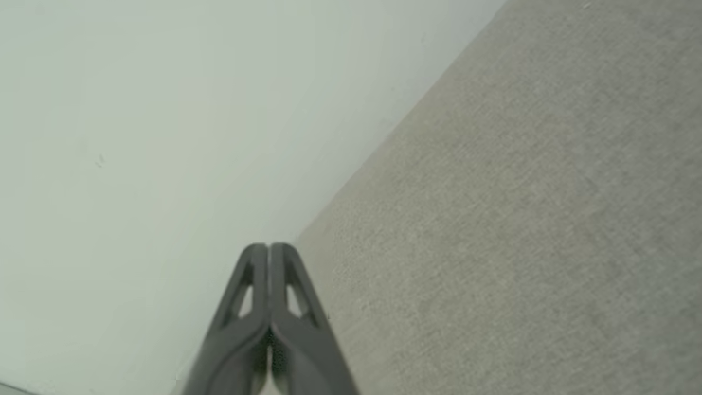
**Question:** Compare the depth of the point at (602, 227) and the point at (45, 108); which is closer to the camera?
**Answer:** point at (602, 227)

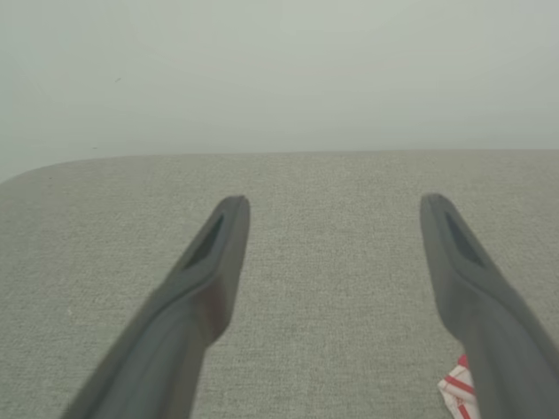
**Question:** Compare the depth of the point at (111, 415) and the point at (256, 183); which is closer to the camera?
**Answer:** point at (111, 415)

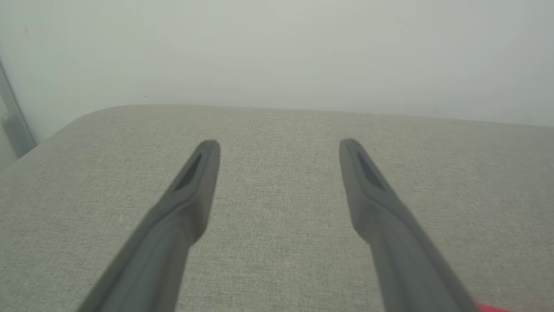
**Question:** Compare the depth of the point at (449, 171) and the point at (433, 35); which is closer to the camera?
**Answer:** point at (449, 171)

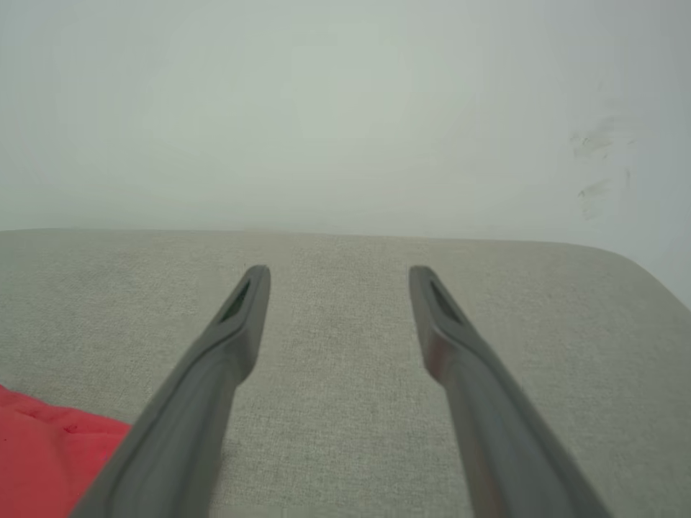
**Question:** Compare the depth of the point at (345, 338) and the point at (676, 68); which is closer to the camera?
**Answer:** point at (345, 338)

